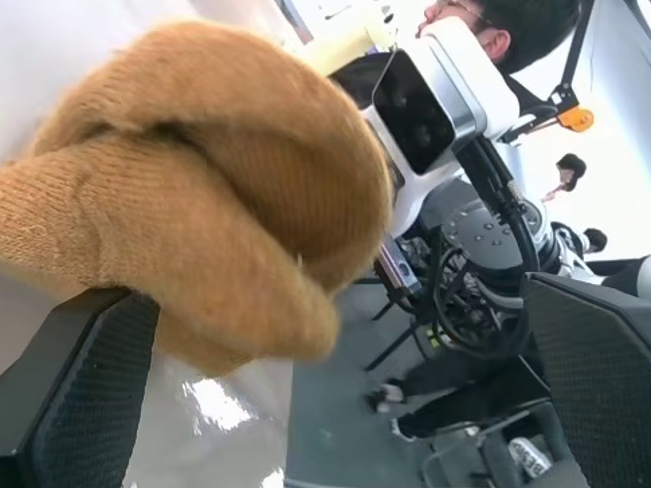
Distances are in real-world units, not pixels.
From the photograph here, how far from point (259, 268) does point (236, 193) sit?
15 mm

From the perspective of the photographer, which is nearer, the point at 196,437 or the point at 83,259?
the point at 83,259

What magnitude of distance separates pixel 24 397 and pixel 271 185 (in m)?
0.055

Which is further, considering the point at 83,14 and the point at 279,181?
the point at 83,14

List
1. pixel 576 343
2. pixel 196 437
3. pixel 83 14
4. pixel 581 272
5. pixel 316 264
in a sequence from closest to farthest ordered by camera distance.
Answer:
pixel 576 343, pixel 316 264, pixel 196 437, pixel 83 14, pixel 581 272

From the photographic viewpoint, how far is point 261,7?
0.621 m

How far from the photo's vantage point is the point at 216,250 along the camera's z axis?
91mm

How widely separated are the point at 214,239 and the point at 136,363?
2.4 cm

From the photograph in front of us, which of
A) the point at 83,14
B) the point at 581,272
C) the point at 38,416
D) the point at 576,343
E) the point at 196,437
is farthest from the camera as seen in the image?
the point at 581,272

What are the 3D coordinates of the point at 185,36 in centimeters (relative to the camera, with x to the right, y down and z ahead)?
(-2.4, -3.6, 9.0)

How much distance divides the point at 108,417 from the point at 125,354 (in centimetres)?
1.1

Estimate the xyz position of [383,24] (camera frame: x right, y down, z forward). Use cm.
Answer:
(4.0, -15.4, 37.4)

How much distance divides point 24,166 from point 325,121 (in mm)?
57

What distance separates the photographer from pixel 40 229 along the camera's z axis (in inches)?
3.66

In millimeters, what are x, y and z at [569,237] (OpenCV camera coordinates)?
(158, -4, 353)

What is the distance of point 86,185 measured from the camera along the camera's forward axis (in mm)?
87

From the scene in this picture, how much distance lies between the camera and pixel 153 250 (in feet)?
0.287

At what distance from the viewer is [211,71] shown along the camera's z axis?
8.8 centimetres

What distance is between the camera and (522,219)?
201 mm

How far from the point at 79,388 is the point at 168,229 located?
31 millimetres

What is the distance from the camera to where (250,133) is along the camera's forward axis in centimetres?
9.2

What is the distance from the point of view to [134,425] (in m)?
0.084

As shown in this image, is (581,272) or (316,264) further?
(581,272)
